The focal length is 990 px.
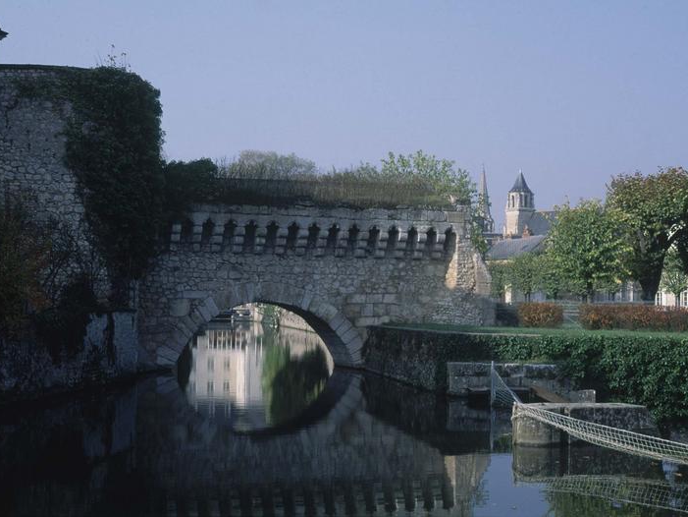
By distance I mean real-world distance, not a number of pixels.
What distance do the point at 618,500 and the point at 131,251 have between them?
15368 mm

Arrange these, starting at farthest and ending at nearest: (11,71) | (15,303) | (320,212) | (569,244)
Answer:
(569,244) > (320,212) > (11,71) > (15,303)

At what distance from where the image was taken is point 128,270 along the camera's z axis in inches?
920

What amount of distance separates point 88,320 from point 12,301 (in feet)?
14.2

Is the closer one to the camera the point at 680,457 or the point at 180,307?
the point at 680,457

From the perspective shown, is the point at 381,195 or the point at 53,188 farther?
the point at 381,195

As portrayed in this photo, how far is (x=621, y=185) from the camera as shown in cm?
4252

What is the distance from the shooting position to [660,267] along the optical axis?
41626mm

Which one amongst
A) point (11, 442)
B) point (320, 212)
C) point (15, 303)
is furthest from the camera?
point (320, 212)

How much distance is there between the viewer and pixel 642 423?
14.7 m

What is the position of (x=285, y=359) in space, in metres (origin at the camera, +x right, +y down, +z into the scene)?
(-2.00, 3.42, 33.73)

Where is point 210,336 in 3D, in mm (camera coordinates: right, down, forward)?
(-7415, 4334, 55026)

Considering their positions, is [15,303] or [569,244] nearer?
[15,303]

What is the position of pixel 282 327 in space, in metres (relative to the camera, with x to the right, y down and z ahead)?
(-4.04, 4.52, 64.71)

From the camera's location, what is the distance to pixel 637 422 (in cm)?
1467

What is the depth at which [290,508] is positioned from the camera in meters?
9.77

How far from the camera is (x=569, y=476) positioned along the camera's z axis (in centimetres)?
1163

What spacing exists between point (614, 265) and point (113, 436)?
28829 millimetres

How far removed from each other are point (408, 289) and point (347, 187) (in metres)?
3.25

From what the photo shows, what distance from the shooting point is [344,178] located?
90.1ft

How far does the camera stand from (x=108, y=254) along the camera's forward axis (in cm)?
2244

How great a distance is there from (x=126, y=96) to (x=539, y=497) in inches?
615

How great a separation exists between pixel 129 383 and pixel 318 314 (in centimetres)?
598
